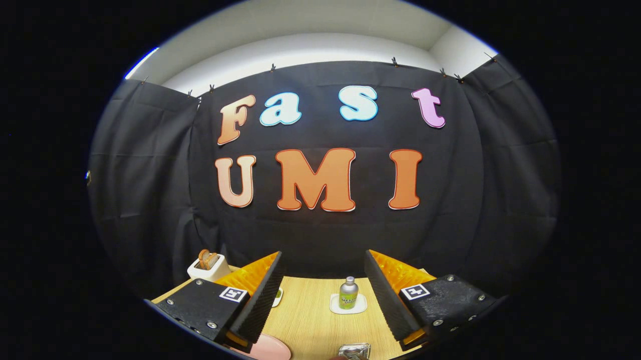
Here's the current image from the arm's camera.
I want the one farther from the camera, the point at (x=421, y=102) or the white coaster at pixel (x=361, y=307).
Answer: the point at (x=421, y=102)
